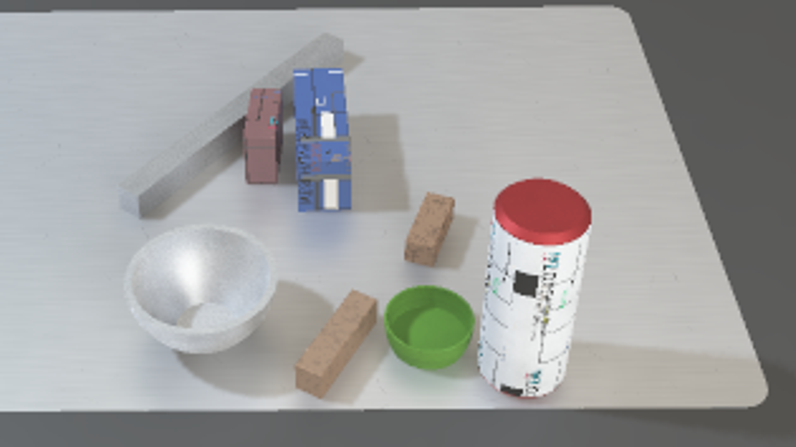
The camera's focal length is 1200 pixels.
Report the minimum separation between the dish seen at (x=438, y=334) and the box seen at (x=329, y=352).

Around 0.7 centimeters.

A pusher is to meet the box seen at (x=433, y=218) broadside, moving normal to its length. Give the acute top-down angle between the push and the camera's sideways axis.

Around 16°.

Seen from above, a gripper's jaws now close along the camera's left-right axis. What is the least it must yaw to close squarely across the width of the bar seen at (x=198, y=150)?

Around 33°.

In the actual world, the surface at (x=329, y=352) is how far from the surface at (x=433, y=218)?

Around 13.9 centimeters.

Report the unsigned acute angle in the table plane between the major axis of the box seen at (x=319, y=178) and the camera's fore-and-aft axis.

Around 7°.

